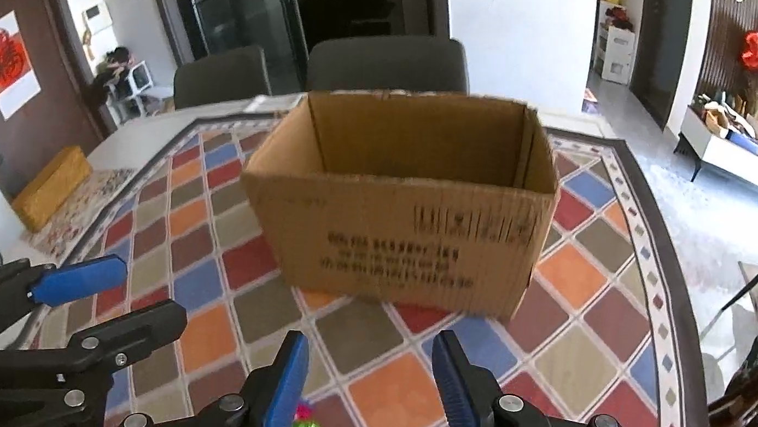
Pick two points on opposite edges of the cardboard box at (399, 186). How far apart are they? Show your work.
Physical size ≈ 19.6 cm
Edges: (385, 300), (411, 95)
Apparent size = √((411 - 385)² + (300 - 95)²) = 207 px
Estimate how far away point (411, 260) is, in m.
0.256
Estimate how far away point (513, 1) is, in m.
0.933
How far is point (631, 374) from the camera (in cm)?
22.9
